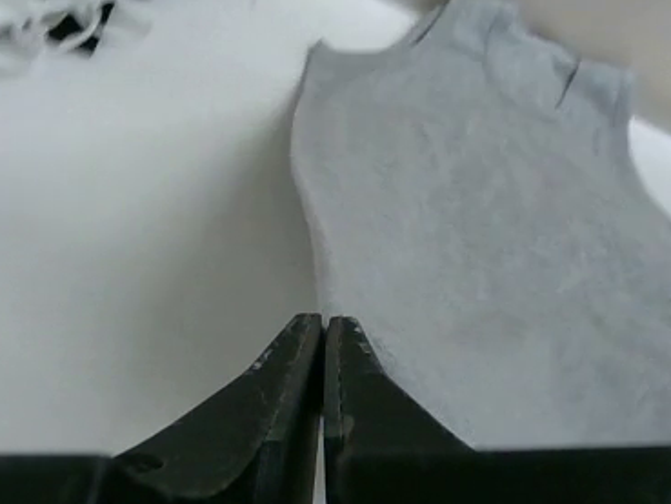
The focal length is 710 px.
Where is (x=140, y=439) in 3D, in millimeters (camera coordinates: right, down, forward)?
(-99, 95, 361)

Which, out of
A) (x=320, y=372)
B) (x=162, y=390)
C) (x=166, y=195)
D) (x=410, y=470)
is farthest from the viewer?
(x=166, y=195)

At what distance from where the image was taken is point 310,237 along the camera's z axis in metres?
0.459

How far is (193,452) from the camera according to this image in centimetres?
7.9

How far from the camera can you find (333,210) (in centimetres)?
46.6

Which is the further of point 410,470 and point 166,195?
point 166,195

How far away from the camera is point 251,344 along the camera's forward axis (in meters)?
0.409

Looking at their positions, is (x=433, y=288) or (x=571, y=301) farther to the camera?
(x=571, y=301)

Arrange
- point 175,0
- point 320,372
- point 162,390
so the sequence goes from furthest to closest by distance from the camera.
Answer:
point 175,0
point 162,390
point 320,372

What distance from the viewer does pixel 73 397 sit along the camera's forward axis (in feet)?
1.171

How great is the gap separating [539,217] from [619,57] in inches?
8.87

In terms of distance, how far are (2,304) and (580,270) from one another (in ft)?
1.278

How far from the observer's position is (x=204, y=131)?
465 mm

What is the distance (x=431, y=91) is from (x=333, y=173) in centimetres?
13.1

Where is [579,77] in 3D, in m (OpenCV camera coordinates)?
(0.221, -0.158, 0.638)

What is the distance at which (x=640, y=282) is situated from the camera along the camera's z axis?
21.65 inches

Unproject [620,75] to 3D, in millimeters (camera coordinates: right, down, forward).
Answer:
(265, -164, 653)

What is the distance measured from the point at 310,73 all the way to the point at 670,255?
1.093ft

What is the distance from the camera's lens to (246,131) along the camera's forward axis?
0.479 metres

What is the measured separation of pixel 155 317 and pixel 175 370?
0.032 metres

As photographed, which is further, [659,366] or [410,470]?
[659,366]

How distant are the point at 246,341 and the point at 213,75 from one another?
0.194m

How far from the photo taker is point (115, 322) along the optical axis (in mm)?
383
